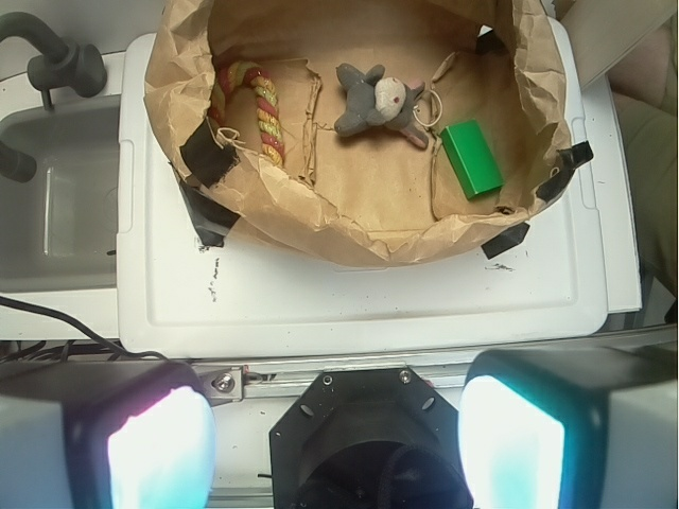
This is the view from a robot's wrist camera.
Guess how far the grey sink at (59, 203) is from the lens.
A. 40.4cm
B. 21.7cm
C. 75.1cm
A
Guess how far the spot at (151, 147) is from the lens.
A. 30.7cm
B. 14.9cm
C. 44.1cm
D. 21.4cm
A
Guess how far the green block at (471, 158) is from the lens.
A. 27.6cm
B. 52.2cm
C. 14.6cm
A
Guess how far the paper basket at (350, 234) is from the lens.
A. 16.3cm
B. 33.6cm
A
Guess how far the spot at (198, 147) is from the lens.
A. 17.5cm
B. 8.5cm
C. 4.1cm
A
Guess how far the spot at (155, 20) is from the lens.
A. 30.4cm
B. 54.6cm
A
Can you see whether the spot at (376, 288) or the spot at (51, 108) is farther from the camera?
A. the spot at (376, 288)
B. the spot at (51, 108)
B
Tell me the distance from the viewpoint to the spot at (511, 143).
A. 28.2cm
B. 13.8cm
A
